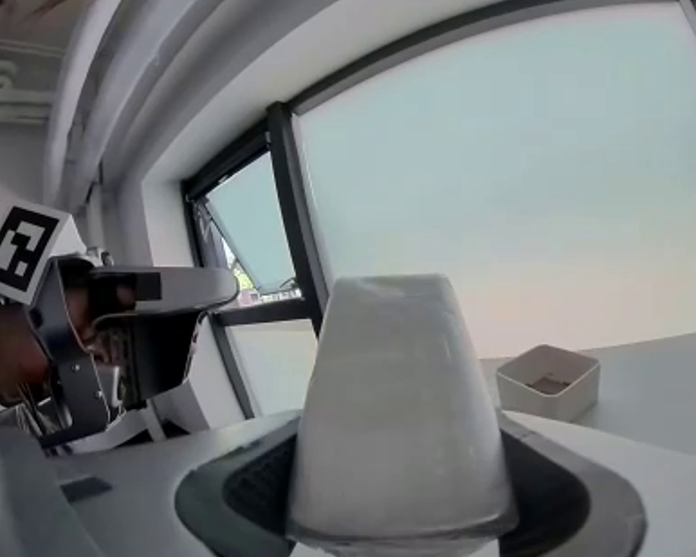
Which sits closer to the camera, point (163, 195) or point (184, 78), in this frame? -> point (184, 78)
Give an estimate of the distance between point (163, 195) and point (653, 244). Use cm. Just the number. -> 230.8
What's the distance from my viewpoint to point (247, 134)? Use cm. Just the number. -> 124.9
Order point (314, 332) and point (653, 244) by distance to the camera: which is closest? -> point (653, 244)
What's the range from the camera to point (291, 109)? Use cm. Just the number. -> 109.7
